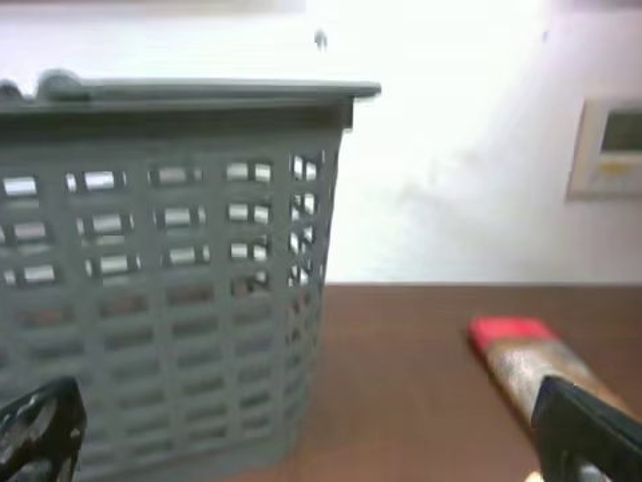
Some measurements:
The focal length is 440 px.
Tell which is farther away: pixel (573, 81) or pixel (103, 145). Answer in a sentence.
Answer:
Pixel (573, 81) is further away.
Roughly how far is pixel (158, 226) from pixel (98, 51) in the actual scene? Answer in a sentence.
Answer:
They're about 44 centimeters apart.
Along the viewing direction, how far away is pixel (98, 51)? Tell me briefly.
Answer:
Maybe 54 centimeters.
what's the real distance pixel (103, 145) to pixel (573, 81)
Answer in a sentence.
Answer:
The distance is about 58 centimeters.
